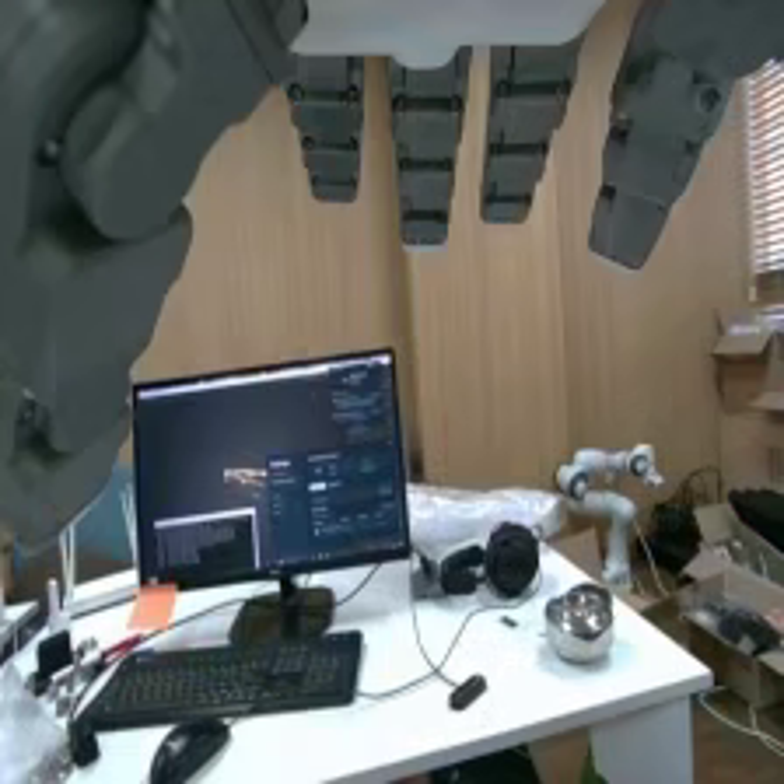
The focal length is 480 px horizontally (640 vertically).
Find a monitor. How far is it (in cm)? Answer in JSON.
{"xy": [281, 470], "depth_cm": 98.8}
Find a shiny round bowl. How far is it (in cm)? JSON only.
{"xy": [582, 617], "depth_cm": 78.9}
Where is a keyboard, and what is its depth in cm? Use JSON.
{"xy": [148, 691], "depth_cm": 80.5}
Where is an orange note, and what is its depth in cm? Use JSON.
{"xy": [152, 607], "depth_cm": 93.8}
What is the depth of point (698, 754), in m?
1.615
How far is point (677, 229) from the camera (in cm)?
303.2
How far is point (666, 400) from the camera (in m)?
3.045
